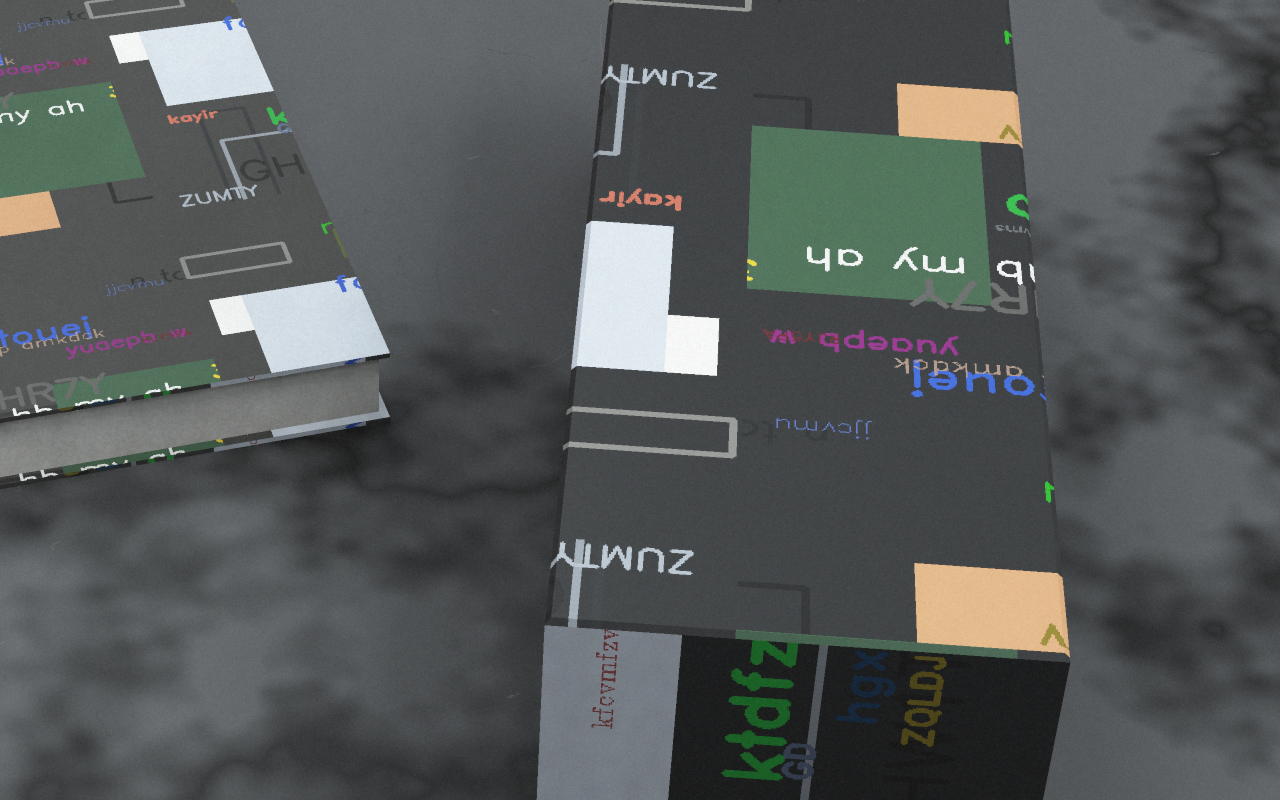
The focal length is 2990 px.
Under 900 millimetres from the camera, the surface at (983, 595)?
yes
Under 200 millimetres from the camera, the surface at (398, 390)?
no
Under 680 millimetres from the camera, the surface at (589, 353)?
yes
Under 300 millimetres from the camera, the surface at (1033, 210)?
no
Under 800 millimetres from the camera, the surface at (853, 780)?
yes
